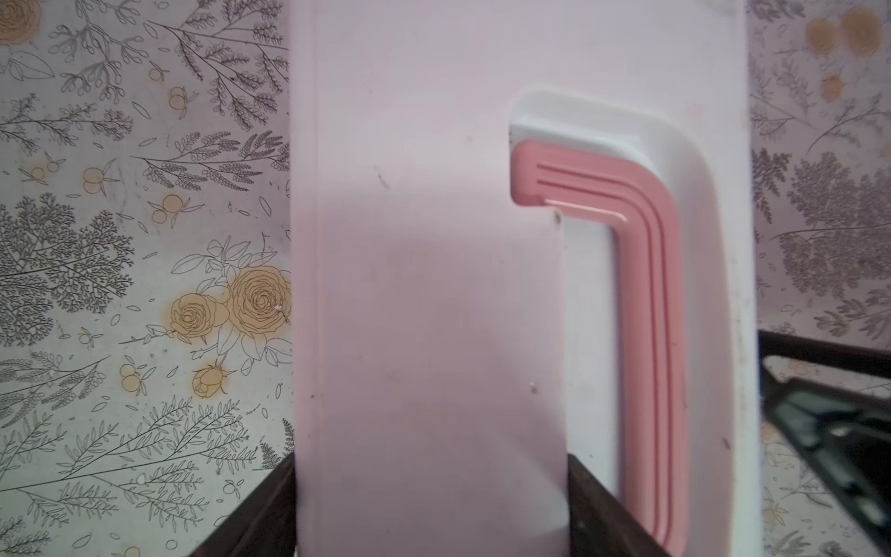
- Lateral offset, tool tip to the pink handle located at 601,188?
- Right: 0.051 m.
- From the jaws, how far left or right is the pink-tinted tool kit located at 521,219?
- Right: 0.025 m.
- In this picture, how far from the camera is the pink handle located at 601,188?
- 0.090 m.
- Which direction along the image's vertical axis must the gripper shift to point at the pink handle located at 601,188?
- Up.
